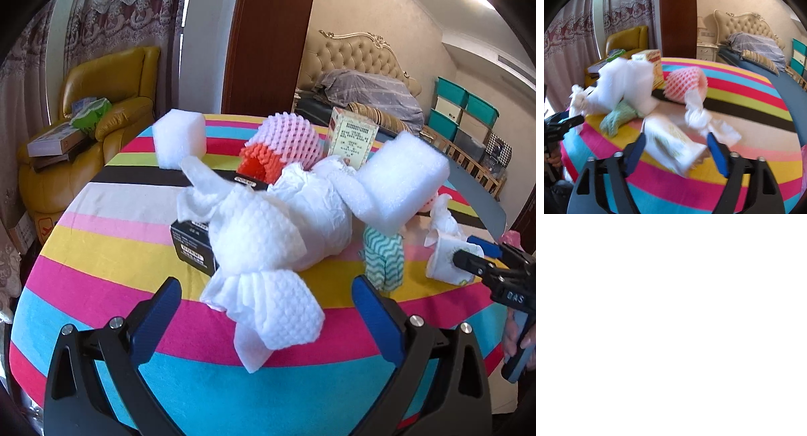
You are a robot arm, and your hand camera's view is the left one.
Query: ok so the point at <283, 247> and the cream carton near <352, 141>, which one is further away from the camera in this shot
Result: cream carton near <352, 141>
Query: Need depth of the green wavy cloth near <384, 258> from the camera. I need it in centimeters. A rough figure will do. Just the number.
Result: 13
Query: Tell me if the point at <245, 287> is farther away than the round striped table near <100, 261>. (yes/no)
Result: no
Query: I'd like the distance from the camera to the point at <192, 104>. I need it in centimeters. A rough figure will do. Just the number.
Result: 126
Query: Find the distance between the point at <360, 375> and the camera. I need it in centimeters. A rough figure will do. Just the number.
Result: 11
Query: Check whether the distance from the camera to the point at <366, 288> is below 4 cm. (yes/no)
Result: no
